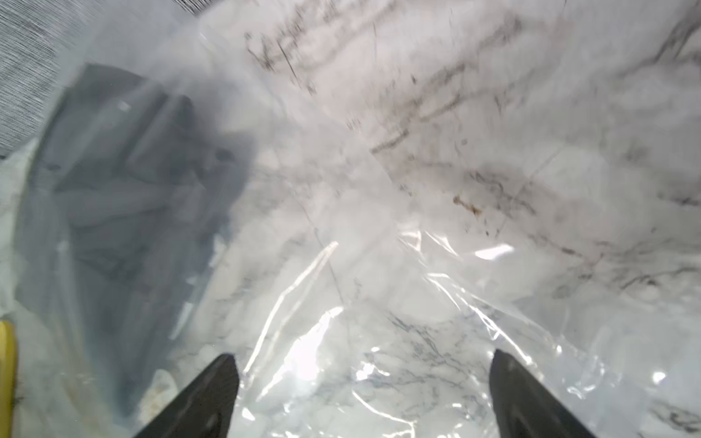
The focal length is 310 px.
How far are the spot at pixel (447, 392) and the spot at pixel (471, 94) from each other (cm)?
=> 17.3
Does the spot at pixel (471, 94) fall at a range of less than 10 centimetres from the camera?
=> No.
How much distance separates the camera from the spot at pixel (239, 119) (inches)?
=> 11.7
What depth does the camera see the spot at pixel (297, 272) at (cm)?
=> 24.6
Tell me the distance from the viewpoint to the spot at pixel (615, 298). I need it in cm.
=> 15.0
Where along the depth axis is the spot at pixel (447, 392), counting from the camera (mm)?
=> 185
